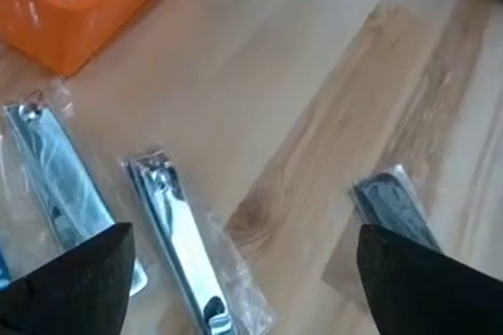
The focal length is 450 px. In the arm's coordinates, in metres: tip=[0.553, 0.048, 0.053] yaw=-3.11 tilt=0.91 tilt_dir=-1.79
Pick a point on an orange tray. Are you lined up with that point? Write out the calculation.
Orange tray: at (58, 28)
Where the gripper would land if lowered vertically: (183, 293)
Error right in the picture ≈ -0.056 m
Error up in the picture ≈ 0.075 m
Picture right, in the arm's axes = (cos(yaw), sin(yaw)) = (cos(-3.11), sin(-3.11)) = (-1.000, -0.032)
Picture up, in the arm's axes = (-sin(yaw), cos(yaw)) = (0.032, -1.000)
Move = error right * picture right + error up * picture up = -0.056 * (-1.000, -0.032) + 0.075 * (0.032, -1.000) = (0.058, -0.073) m
Target = tip + move = (0.553, 0.048) + (0.058, -0.073) = (0.611, -0.025) m
Length of the move = sqrt(0.058^2 + (-0.073)^2) = 0.093 m
Lined up (within 0.02 m)? 0.093 >= 0.02, so no
